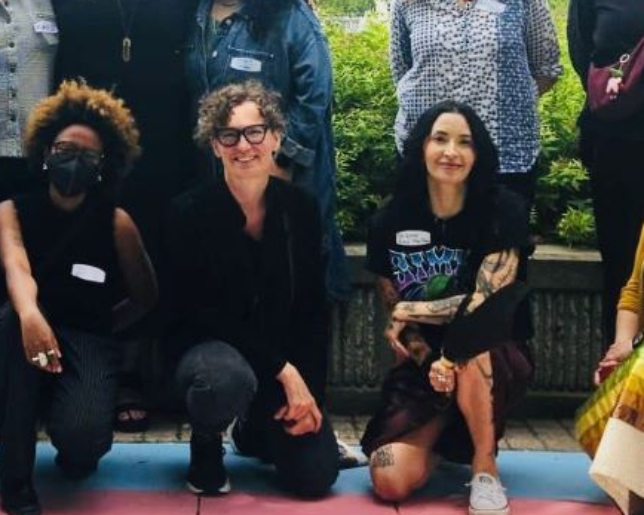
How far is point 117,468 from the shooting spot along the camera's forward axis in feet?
17.2

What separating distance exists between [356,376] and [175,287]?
132cm

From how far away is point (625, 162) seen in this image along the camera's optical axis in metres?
5.55

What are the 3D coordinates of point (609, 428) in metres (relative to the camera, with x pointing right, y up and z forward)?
(0.91, -0.54, 4.72)

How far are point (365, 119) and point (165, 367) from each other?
2054mm

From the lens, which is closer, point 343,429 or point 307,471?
point 307,471

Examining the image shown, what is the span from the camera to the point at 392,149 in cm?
653

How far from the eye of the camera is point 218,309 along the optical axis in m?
4.97

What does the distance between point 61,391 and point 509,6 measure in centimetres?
222

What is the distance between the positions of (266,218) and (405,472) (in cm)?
97

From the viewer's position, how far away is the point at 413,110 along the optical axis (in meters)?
5.52

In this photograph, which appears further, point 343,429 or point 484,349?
point 343,429

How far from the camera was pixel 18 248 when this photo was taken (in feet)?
16.2

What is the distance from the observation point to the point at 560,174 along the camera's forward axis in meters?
6.45

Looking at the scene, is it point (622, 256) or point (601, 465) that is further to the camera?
point (622, 256)

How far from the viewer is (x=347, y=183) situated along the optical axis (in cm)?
645

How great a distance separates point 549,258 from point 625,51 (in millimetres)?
989

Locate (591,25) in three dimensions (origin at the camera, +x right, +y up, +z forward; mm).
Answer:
(1034, 891, 5550)

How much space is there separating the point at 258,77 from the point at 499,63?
2.98 ft

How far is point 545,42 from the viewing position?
5.60m

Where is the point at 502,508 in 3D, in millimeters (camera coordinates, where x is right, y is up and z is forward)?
(577, -804, 4761)
